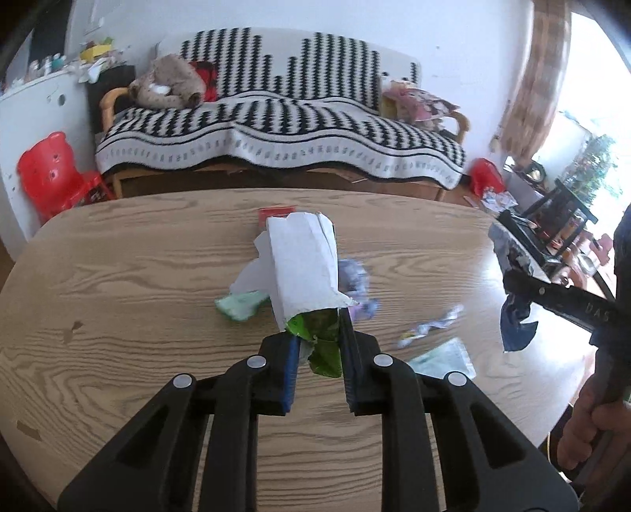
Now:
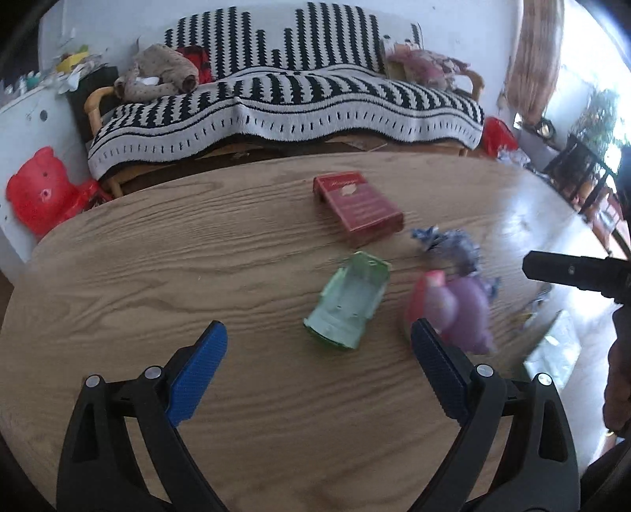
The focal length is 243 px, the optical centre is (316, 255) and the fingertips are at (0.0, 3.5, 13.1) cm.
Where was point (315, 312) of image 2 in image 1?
[227, 296]
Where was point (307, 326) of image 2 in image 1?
[217, 305]
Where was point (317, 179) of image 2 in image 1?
[260, 212]
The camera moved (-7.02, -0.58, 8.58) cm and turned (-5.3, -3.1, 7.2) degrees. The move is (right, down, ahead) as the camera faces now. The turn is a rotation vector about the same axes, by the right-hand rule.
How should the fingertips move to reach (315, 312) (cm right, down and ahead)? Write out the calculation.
In image 1: (227, 296)
Lens distortion: too large to triangulate
Depth ≈ 14.7 cm
Right of the camera = (x − centre x) × depth ÷ focal length = (315 − 316) × 14.7 ÷ 243 = -0.1 cm
Down from the camera = (y − centre y) × depth ÷ focal length = (312 − 255) × 14.7 ÷ 243 = 3.4 cm
From the fingertips = (right, down, depth) − fingertips = (-0.1, 3.4, 14.7) − (0.0, 3.5, 13.1) = (-0.1, -0.1, 1.6) cm
Would closing now pinch that exact spot? no
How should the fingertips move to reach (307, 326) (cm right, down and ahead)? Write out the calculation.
In image 1: (217, 305)
Lens distortion: too large to triangulate
Depth ≈ 13.9 cm
Right of the camera = (x − centre x) × depth ÷ focal length = (307 − 316) × 13.9 ÷ 243 = -0.5 cm
Down from the camera = (y − centre y) × depth ÷ focal length = (326 − 255) × 13.9 ÷ 243 = 4.1 cm
From the fingertips = (right, down, depth) − fingertips = (-0.5, 4.1, 13.9) − (0.0, 3.5, 13.1) = (-0.5, 0.6, 0.8) cm
Would closing now pinch that exact spot? maybe
